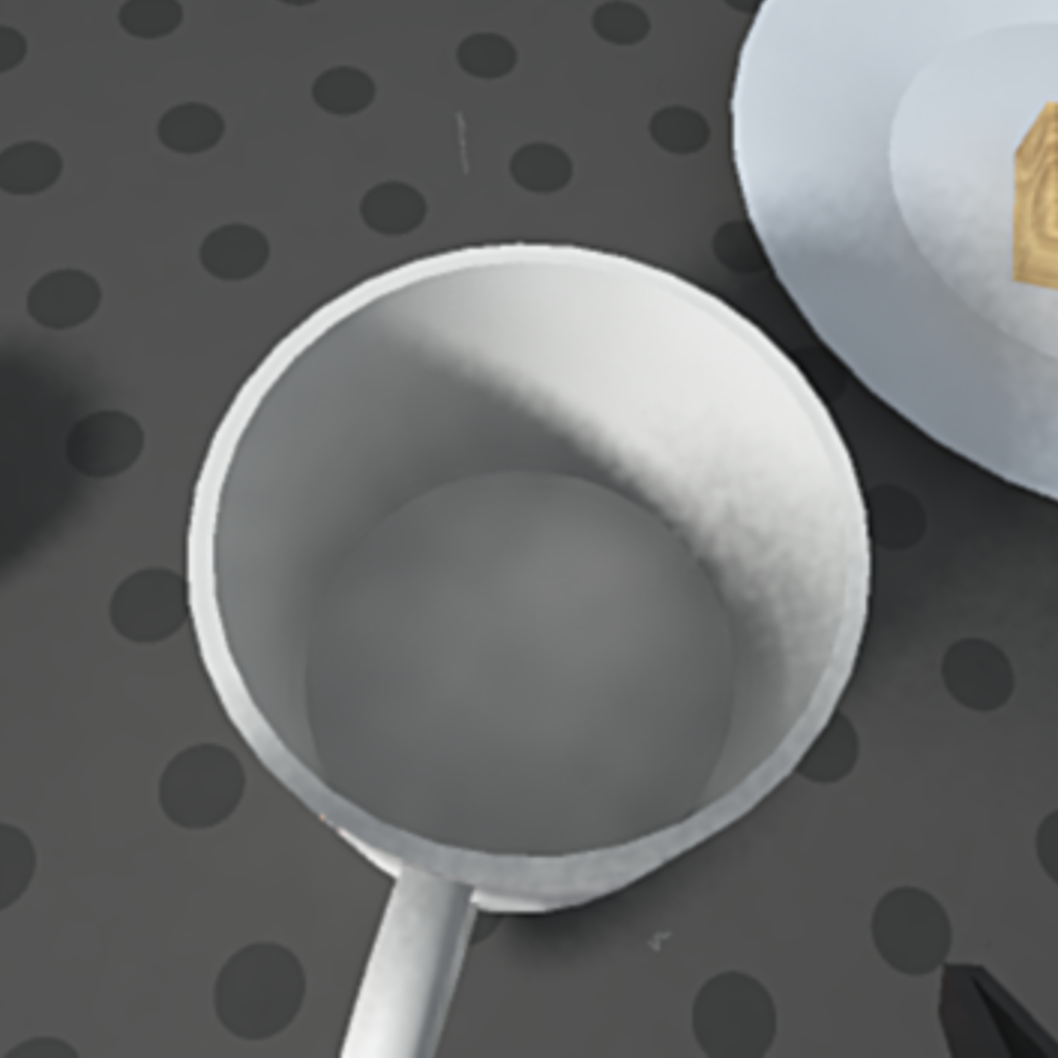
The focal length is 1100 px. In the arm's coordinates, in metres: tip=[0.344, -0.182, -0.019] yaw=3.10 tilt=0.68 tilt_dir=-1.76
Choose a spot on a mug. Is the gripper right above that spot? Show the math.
Mug: at (523, 588)
Where the gripper would land if lowered vertically: (414, 969)
Offset right in the image ≈ 0.011 m
Offset up in the image ≈ 0.071 m
Image right, in the arm's axes = (cos(yaw), sin(yaw)) = (cos(3.10), sin(3.10)) = (-0.999, 0.042)
Image up, in the arm's axes = (-sin(yaw), cos(yaw)) = (-0.042, -0.999)
Move = offset right × image right + offset up × image up = 0.011 × (-0.999, 0.042) + 0.071 × (-0.042, -0.999) = (-0.014, -0.070) m
New position = tip + move = (0.344, -0.182) + (-0.014, -0.070) = (0.330, -0.252) m
Length of the move = √((-0.014)² + (-0.070)²) = 0.071 m
Lined up (within 0.02 m)? 0.071 ≥ 0.02, so no
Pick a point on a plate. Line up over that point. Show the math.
Plate: at (921, 199)
Where the gripper would land if lowered vertically: (414, 969)
Offset right in the image ≈ 0.105 m
Offset up in the image ≈ 0.180 m
Image right, in the arm's axes = (cos(yaw), sin(yaw)) = (cos(3.10), sin(3.10)) = (-0.999, 0.042)
Image up, in the arm's axes = (-sin(yaw), cos(yaw)) = (-0.042, -0.999)
Move = offset right × image right + offset up × image up = 0.105 × (-0.999, 0.042) + 0.180 × (-0.042, -0.999) = (-0.112, -0.175) m
New position = tip + move = (0.344, -0.182) + (-0.112, -0.175) = (0.232, -0.357) m
Length of the move = √((-0.112)² + (-0.175)²) = 0.208 m
Lined up to begin with (within 0.02 m)? 0.208 ≥ 0.02, so no
